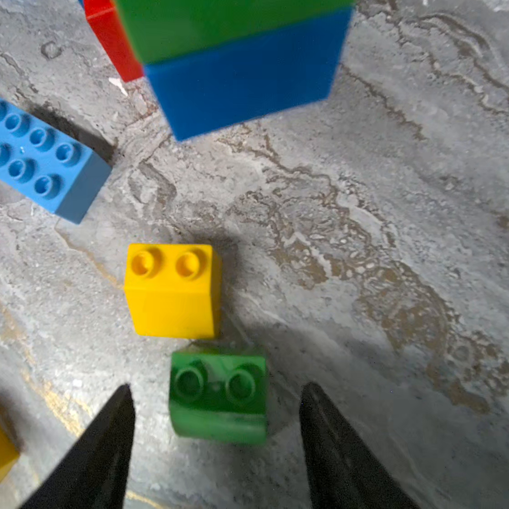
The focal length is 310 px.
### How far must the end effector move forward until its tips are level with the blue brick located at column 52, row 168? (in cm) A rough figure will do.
Still 7 centimeters.

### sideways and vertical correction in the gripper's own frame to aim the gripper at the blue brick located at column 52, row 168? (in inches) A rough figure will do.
To line the gripper up with the blue brick located at column 52, row 168 in its own frame, it should move 3 inches to the left and 2 inches up.

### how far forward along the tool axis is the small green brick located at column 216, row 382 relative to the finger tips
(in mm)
About 6 millimeters, forward only.

